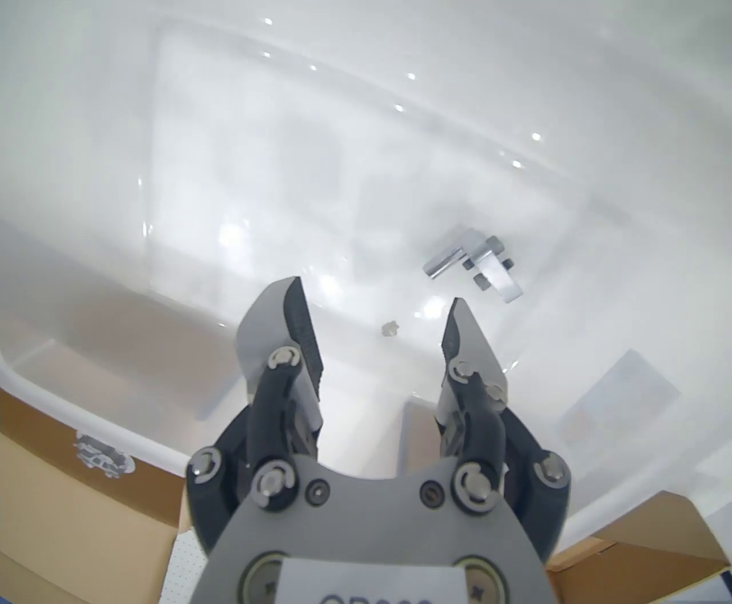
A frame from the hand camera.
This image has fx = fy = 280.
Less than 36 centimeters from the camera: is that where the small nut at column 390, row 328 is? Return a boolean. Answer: True
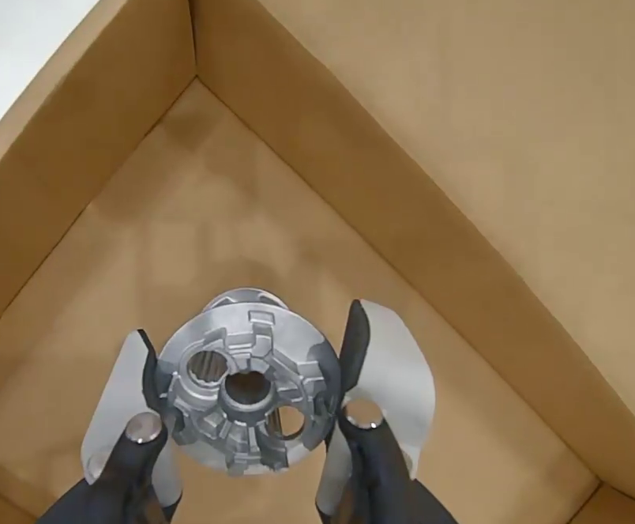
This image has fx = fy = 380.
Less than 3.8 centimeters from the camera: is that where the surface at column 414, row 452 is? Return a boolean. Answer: False
